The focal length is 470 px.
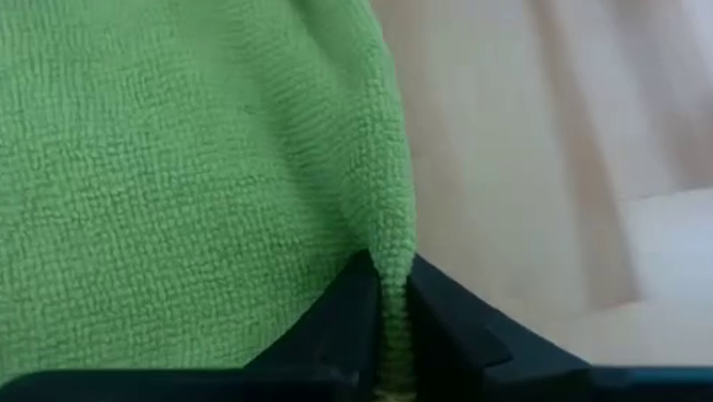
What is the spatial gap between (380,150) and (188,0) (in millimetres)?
64

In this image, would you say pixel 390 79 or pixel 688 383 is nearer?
pixel 688 383

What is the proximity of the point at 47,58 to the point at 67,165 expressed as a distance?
28mm

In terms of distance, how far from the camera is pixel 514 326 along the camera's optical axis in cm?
7.0

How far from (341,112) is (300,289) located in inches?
1.63

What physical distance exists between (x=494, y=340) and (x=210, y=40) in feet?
0.312

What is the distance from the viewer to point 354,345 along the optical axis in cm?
6.4

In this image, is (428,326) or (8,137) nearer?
(428,326)

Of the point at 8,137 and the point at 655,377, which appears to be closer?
the point at 655,377

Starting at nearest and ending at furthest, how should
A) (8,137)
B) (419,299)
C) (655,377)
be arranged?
(655,377) → (419,299) → (8,137)

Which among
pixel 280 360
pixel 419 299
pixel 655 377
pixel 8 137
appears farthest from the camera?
pixel 8 137

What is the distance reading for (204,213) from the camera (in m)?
0.107

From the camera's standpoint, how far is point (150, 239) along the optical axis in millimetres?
105

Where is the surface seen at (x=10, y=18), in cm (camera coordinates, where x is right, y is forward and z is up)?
(-8.4, 11.0, 4.5)

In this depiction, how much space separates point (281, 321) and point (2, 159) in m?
0.074

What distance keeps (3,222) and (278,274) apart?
0.204 feet

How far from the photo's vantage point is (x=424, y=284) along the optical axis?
8.7cm

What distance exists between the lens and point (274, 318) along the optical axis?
10.7cm

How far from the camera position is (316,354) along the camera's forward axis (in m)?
0.062

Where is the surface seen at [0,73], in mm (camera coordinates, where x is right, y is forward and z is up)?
(-84, 107, 30)

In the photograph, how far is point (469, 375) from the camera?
0.061m

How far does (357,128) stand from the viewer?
0.104 meters

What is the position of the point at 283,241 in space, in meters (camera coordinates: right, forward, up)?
(-0.017, 0.109, -0.009)
